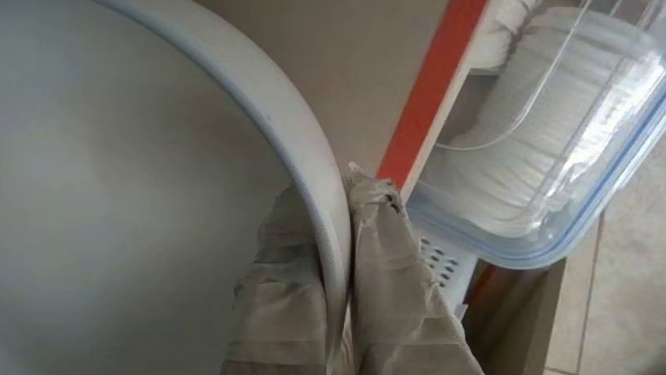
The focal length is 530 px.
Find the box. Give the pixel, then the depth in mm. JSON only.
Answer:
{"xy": [590, 112], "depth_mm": 305}

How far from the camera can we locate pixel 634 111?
0.295 metres

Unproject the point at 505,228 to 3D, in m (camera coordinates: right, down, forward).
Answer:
(0.112, 0.028, 0.353)

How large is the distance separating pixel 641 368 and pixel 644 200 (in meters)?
0.211

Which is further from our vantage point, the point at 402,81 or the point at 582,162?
the point at 582,162

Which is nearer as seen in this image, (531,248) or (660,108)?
(660,108)

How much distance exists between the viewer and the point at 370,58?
14.8cm

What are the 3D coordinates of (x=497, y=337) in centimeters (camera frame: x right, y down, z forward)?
(18.3, 16.9, 59.1)

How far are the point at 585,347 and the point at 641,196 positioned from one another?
0.670ft

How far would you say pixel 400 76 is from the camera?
14.6 centimetres

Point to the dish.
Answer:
[52, 194]

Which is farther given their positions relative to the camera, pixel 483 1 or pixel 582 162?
pixel 582 162

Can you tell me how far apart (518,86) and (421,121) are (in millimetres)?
203

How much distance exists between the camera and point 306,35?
153 millimetres

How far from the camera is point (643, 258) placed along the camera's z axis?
0.602 metres

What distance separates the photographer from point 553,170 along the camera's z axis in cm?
32.3

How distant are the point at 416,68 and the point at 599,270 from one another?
0.575 meters

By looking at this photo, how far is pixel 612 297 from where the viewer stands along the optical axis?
0.629 metres

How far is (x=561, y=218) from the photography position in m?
0.330
